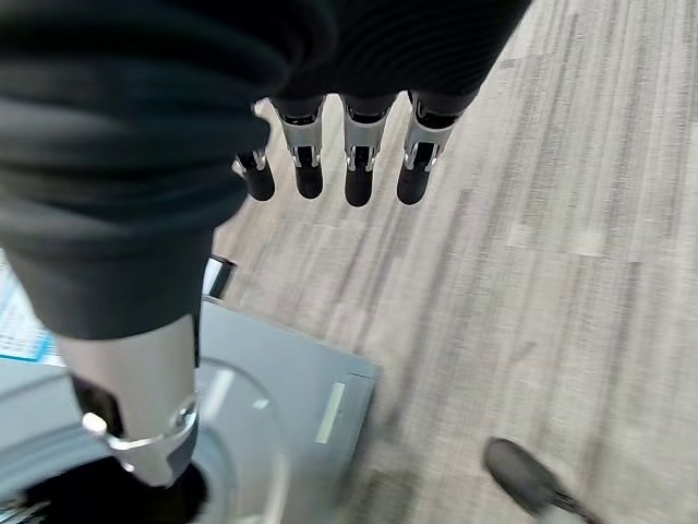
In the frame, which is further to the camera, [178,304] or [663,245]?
[663,245]

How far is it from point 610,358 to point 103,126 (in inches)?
26.01

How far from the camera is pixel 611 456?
18.69 inches

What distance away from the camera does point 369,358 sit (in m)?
0.671

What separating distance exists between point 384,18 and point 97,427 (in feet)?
0.345

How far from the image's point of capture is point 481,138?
0.753 m

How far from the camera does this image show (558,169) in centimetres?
65.6

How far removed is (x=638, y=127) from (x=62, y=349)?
2.843ft

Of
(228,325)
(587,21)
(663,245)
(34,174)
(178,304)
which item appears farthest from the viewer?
(587,21)

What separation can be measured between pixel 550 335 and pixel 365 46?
61.5cm

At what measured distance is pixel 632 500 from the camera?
17.65 inches

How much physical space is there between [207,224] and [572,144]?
2.633 ft

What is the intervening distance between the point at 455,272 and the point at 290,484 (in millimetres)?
455

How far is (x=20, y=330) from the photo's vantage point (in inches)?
8.55

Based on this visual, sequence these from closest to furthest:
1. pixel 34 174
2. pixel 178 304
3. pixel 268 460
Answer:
pixel 34 174 < pixel 178 304 < pixel 268 460

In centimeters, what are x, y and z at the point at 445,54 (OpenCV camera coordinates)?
(2.5, -4.9, 7.6)

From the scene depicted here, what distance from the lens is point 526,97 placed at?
742mm

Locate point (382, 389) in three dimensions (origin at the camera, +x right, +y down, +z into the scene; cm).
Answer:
(9.3, 20.3, 63.5)

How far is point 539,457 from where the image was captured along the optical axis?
20.03 inches

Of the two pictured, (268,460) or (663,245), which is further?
(663,245)

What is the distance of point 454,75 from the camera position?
8.3cm

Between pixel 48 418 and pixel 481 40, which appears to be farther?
pixel 48 418

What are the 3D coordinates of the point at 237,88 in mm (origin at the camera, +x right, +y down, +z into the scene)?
(-17, -33, 61)
